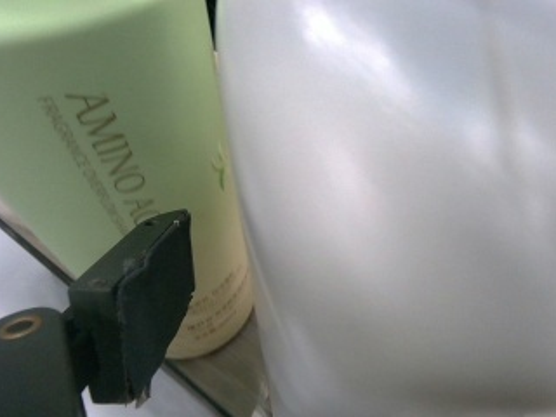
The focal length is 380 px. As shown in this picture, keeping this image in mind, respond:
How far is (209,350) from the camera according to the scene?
0.677ft

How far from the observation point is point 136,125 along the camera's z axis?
0.323 feet

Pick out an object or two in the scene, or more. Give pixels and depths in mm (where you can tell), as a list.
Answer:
- green bottle [86, 122]: 93 mm
- white bottle [442, 209]

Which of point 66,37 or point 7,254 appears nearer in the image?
point 66,37

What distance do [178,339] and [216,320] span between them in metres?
0.022

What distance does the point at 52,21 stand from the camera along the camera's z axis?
78 millimetres

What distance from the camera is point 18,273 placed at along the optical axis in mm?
258

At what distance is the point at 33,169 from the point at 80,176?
11 mm

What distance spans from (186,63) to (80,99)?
26 millimetres

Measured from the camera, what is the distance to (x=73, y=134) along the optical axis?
95mm

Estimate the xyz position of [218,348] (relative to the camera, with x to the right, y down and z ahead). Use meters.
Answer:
(-0.033, 0.079, 0.215)

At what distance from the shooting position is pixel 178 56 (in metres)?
0.096

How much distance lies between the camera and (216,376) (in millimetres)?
208

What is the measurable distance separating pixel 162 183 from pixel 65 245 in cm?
3.6

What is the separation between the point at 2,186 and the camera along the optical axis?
109 mm

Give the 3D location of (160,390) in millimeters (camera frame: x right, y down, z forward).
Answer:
(-62, 97, 206)

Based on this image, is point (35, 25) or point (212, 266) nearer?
point (35, 25)
